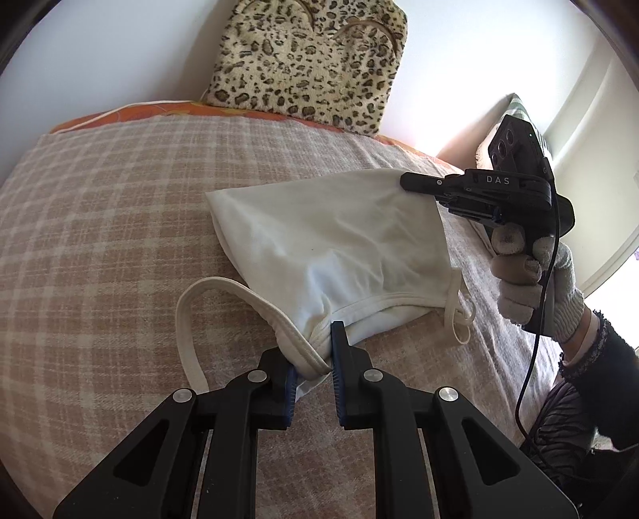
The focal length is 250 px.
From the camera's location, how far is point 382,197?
21.9 centimetres

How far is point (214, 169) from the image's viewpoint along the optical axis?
0.243m

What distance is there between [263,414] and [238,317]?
109 millimetres

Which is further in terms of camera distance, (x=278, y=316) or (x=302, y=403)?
(x=302, y=403)

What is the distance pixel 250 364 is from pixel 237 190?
0.139 metres

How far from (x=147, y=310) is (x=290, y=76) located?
0.445 meters

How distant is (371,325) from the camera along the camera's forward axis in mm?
169

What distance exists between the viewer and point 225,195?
19.1 cm

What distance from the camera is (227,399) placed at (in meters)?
0.064

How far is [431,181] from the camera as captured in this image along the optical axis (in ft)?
0.665

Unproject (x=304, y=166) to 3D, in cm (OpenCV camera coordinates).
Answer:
(-1.3, -12.7, 30.0)

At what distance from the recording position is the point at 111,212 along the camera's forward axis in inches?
6.65

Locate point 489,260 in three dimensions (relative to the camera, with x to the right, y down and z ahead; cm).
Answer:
(31.4, -0.9, 36.3)

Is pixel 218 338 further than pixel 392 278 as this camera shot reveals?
No

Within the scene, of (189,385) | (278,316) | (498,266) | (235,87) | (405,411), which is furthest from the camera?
(235,87)

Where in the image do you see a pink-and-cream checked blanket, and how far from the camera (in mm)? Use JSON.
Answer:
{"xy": [120, 223], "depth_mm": 167}

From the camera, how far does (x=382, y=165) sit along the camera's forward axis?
1.289 ft

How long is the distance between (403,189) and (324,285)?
0.454 ft

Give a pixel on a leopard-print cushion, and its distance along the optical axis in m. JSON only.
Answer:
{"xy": [311, 60], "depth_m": 0.349}
